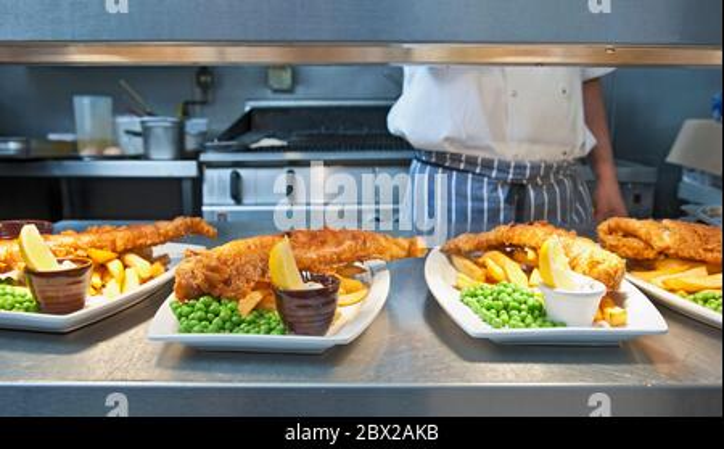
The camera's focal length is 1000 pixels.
Input: The lemon wedge seen at (283,267): how wide (mm)? Return JSON.
Output: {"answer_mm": 29}
Input: How long is the fried fish fillet seen at (309,255) in actual size (mm)? Return JSON.
Output: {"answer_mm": 291}
Input: Quick question, how long is the plate of fish and chips seen at (280,293) (mm)? Return JSON.
Output: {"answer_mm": 323}
Input: how wide the brown ramekin seen at (61,287) is (mm)? Return JSON.
Output: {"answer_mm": 65}
